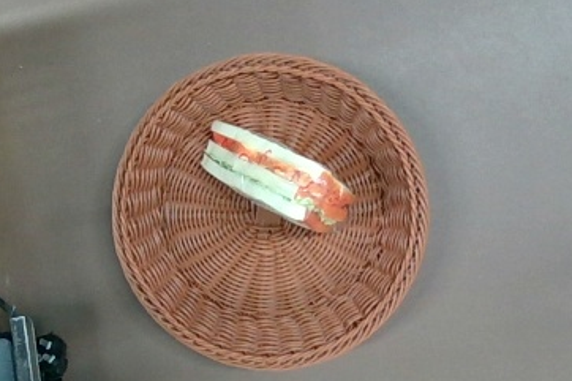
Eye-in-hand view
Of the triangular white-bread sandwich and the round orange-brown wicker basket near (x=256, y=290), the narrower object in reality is the triangular white-bread sandwich.
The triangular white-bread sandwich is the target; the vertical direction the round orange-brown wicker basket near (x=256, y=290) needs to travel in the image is up.
